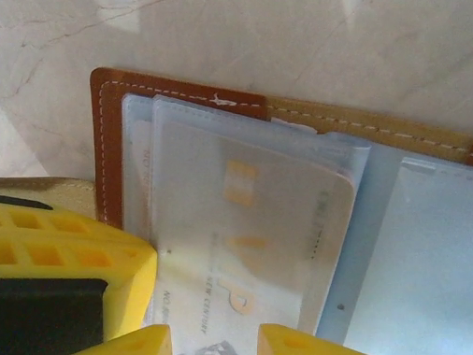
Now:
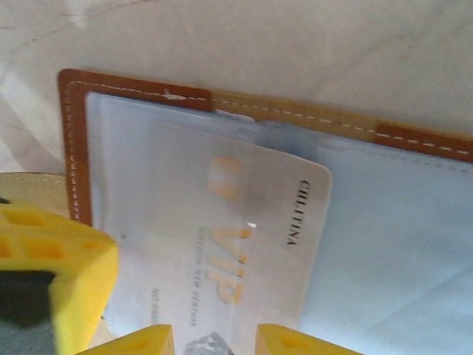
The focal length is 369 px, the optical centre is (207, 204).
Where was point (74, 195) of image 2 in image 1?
[103, 202]
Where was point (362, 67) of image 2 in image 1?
[463, 74]
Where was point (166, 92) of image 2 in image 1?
[215, 97]
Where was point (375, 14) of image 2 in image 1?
out of view
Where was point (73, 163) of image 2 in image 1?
[104, 169]
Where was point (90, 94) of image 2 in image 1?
[127, 96]
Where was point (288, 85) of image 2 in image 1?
[366, 92]
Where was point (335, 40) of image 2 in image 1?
[431, 42]
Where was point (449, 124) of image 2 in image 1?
out of view
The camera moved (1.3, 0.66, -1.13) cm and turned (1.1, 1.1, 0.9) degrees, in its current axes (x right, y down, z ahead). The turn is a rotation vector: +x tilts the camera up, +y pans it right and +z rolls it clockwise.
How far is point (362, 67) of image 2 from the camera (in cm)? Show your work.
Same point in image 1: (463, 74)
Lens distortion: small
With the camera's turn undone = (463, 74) rotated by (-1.1, -1.1, -0.9) degrees = (449, 80)
Disparity in x = 449 − 362 = 87 px
Pixels from centre = 449 − 207 = 242 px
Depth = (focal length × move right − pixels from centre × move ahead) / disparity = (369 × 1.3 − 242 × (-1.13)) / 87 = (479.7 − (-273.46)) / 87 = 753.16 / 87 = 8.7 cm
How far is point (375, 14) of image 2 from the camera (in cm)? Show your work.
Same point in image 1: out of view, so can't triangulate
Estimated depth ≈ 8.0 cm
